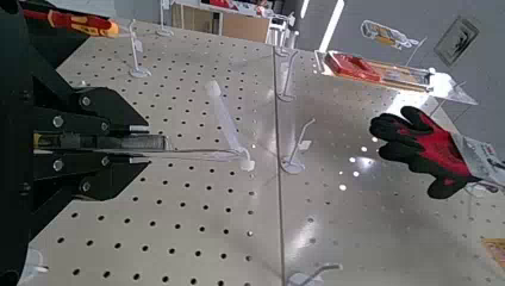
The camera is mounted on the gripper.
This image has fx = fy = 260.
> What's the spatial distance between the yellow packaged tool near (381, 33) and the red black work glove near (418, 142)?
It comes to 33.3 cm.
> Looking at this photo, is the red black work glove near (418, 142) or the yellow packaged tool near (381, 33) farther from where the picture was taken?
The yellow packaged tool is deeper.
